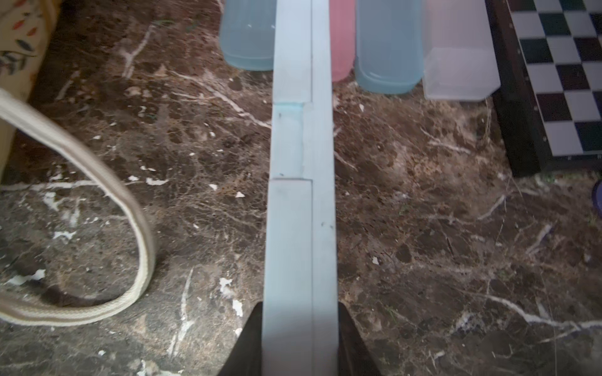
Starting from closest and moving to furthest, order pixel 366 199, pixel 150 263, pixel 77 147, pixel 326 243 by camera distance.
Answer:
1. pixel 326 243
2. pixel 77 147
3. pixel 150 263
4. pixel 366 199

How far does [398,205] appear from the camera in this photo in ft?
0.73

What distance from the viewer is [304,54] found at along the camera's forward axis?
8.9 centimetres

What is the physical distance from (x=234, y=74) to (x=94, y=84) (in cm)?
15.2

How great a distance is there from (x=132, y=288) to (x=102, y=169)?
98 mm

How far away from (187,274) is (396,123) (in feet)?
0.87

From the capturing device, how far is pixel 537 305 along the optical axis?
20.9 cm

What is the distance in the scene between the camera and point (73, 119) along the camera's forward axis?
0.22 m

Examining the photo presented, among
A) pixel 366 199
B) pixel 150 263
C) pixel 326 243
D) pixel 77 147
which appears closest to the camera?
pixel 326 243

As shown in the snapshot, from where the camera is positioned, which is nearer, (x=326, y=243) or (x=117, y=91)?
(x=326, y=243)

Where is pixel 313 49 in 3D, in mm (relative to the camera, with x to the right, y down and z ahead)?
(6, -57, 89)

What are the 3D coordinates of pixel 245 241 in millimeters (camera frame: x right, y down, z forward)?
(-52, 44, 207)

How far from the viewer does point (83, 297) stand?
0.19 meters

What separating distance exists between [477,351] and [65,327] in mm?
376

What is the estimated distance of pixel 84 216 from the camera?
0.20m

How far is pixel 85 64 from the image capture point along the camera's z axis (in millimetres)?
236

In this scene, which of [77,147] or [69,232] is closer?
[77,147]

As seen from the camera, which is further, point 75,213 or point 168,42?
point 168,42

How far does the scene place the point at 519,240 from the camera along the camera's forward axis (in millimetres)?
221

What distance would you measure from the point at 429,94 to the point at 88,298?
395 millimetres

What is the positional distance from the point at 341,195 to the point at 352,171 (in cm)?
2.7

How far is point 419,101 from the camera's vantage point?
0.808 ft

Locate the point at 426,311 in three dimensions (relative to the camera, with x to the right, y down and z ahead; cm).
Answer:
(12.3, 10.6, 20.3)
